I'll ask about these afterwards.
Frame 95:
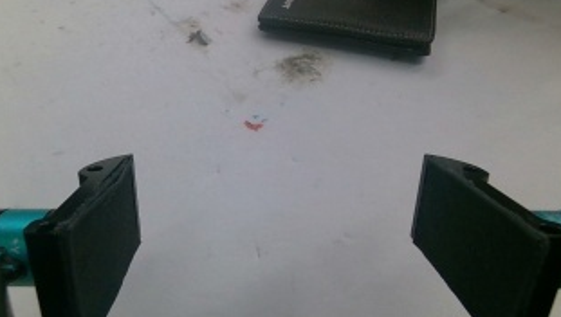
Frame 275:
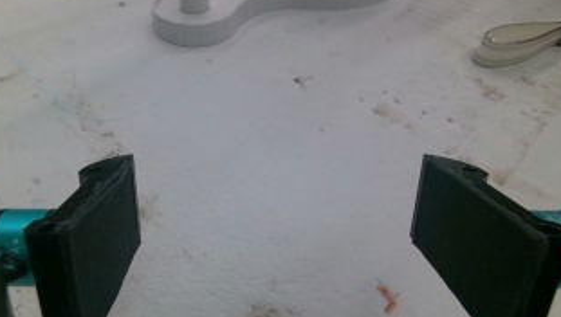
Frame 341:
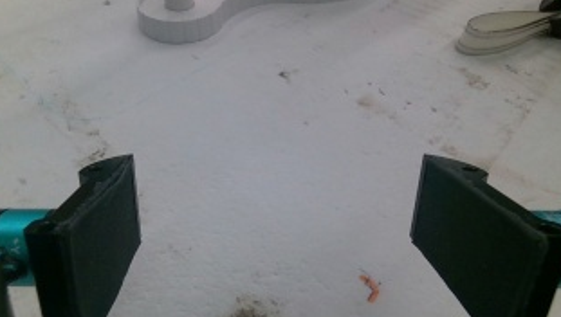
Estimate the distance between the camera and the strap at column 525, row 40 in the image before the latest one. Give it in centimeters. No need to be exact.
27
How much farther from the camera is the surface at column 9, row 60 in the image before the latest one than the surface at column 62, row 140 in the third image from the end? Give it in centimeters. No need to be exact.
5
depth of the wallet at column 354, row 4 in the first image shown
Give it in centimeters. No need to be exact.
24
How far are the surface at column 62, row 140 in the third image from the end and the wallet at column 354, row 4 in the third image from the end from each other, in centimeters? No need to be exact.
18
